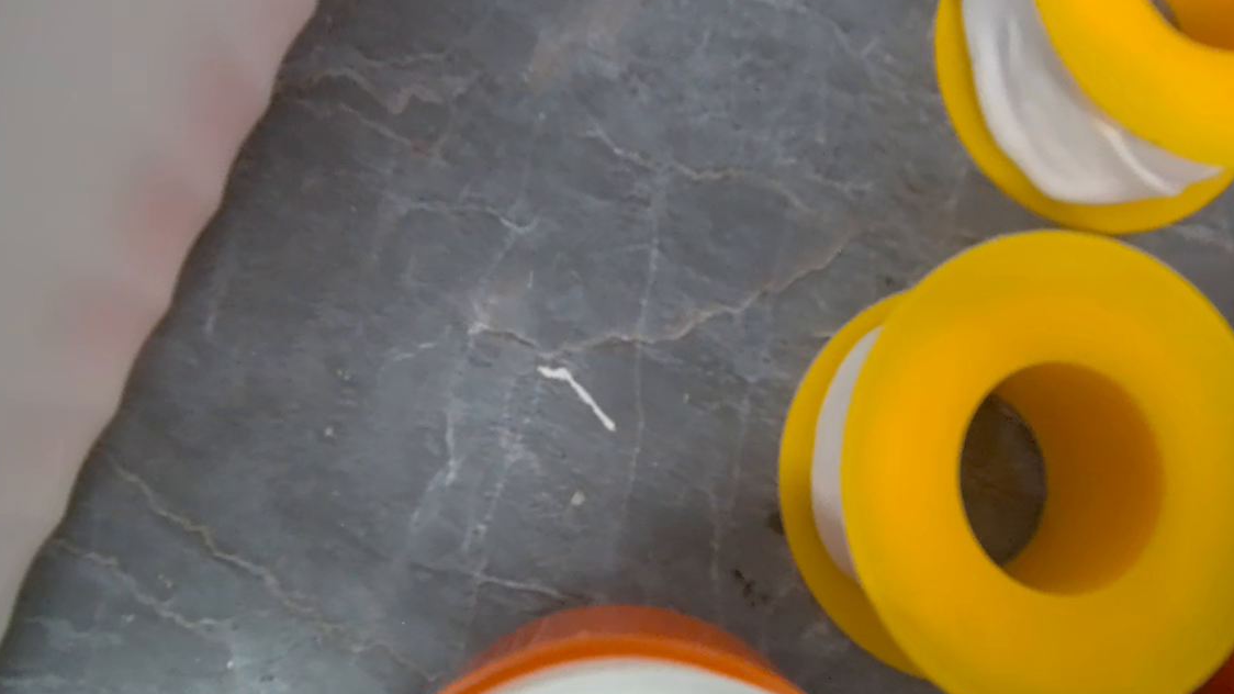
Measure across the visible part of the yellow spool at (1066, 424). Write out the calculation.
Actual size ≈ 5.7 cm
Edge pixels: (930, 679), (1155, 260)
Apparent size = √((1155 - 930)² + (679 - 260)²) = 476 px
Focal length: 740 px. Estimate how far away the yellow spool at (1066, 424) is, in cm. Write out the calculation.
Distance from the camera = focal length · actual size / apparent size = 740 · 5.7 / 476 = 8.9 cm
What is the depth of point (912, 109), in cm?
12.1
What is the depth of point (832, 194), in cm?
11.9
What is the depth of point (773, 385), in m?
0.12
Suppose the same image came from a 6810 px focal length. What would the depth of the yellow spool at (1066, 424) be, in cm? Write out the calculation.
Distance from the camera = focal length · actual size / apparent size = 6810 · 5.7 / 476 = 81.5 cm
